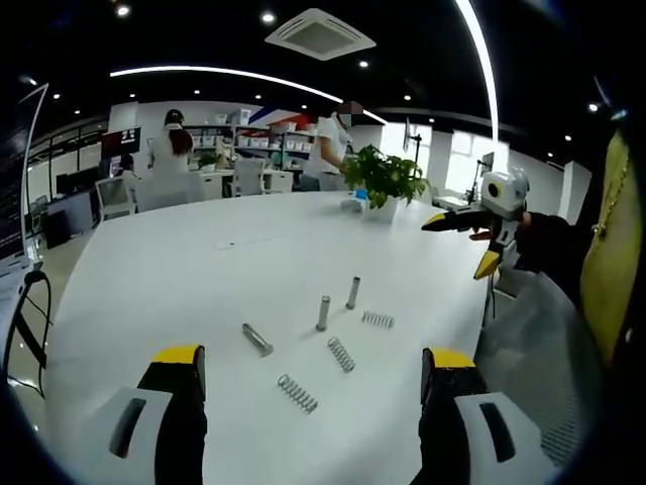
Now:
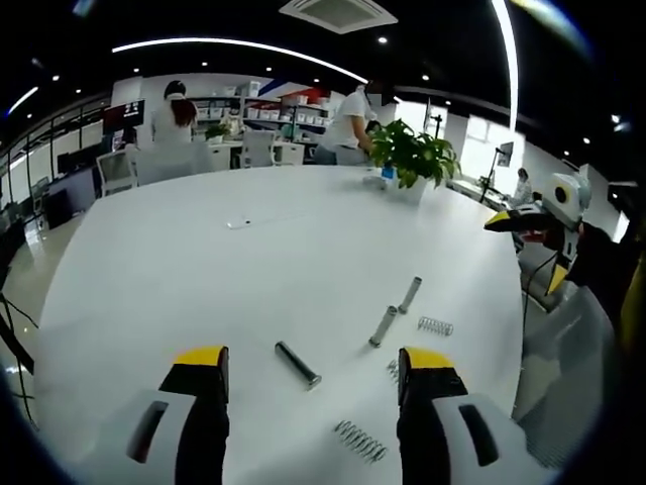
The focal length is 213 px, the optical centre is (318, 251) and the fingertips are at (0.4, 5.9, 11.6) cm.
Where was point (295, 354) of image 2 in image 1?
[256, 331]
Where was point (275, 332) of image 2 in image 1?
[243, 319]
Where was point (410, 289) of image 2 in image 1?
[352, 287]
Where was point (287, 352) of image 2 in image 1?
[250, 330]
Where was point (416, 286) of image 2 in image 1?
[356, 284]
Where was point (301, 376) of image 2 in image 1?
[258, 346]
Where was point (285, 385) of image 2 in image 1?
[246, 355]
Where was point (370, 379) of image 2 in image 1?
[313, 353]
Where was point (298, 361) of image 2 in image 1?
[257, 336]
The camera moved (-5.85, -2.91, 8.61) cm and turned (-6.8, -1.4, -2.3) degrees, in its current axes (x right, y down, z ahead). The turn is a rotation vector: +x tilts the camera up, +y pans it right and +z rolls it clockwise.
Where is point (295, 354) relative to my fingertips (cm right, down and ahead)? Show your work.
In image 1: (256, 331)
Lens distortion: small
With the camera's turn undone = (256, 331) rotated by (6.8, 1.4, 2.3) degrees = (261, 301)
Parallax in y = 301 − 354 = -53 px
Pixels from centre = 301 − 251 = 50 px
Depth = (focal length × move down − pixels from centre × move ahead) / parallax = (213 × (-2.91) − 50 × 8.61) / (-53) = (-619.83 − 430.5) / (-53) = -1050.33 / (-53) = 19.8 cm
Right of the camera ≈ -2.3 cm
Down from the camera ≈ 10.5 cm
From the fingertips = (right, down, depth) − fingertips = (-2.3, 10.5, 19.8) − (0.4, 5.9, 11.6) = (-2.7, 4.6, 8.2) cm
Between the fingers? no
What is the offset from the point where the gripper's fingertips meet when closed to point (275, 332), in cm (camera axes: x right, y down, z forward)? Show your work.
In image 1: (243, 319)
Lens distortion: small
With the camera's turn undone = (243, 319) rotated by (6.8, 1.4, 2.3) degrees = (249, 289)
Parallax in y = 289 − 332 = -43 px
Pixels from centre = 289 − 251 = 38 px
Depth = (focal length × move down − pixels from centre × move ahead) / parallax = (213 × (-2.91) − 38 × 8.61) / (-43) = (-619.83 − 327.18) / (-43) = -947.01 / (-43) = 22.0 cm
Right of the camera ≈ -4.8 cm
Down from the camera ≈ 9.0 cm
From the fingertips = (right, down, depth) − fingertips = (-4.8, 9.0, 22.0) − (0.4, 5.9, 11.6) = (-5.2, 3.1, 10.4) cm
Between the fingers? no
